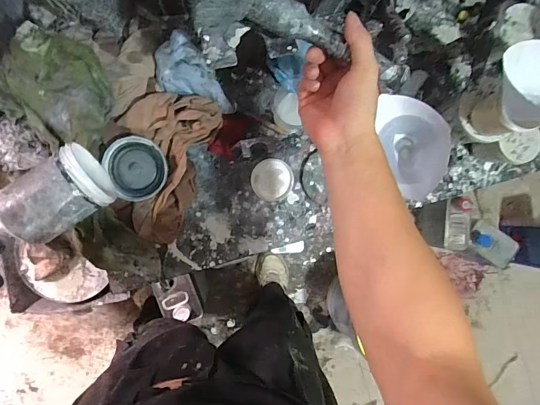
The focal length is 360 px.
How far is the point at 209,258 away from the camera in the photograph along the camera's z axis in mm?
606

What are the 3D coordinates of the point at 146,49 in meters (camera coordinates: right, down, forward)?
(-0.189, -0.233, 0.541)

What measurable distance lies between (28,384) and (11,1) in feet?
3.913

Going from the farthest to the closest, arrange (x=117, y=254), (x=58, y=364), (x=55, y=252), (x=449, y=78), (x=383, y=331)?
(x=58, y=364) → (x=55, y=252) → (x=449, y=78) → (x=117, y=254) → (x=383, y=331)

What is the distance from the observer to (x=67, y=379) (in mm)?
1207

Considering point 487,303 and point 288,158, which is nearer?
point 288,158

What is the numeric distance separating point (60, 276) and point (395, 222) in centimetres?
88.6

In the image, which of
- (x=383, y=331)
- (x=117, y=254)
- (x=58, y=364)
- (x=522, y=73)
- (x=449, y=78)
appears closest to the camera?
(x=383, y=331)

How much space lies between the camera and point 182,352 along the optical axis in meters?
0.548

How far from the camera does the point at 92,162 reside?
0.491 metres

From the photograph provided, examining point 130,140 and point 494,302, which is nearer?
point 130,140

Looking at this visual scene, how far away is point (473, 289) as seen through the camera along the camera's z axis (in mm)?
1312

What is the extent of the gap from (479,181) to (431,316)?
16.42 inches

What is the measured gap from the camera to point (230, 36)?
0.389 m

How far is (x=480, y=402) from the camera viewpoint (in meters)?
0.267

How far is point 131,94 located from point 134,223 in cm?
19.9

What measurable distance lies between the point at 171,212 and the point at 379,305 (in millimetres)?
362

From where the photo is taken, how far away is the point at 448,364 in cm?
28.8

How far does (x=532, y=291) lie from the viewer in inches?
56.81

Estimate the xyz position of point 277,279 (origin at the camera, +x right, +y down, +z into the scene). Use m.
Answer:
(0.023, 0.253, 1.203)

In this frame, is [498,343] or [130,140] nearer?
[130,140]

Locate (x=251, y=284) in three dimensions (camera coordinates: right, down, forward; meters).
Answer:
(-0.066, 0.286, 1.260)

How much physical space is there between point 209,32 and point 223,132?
0.733ft
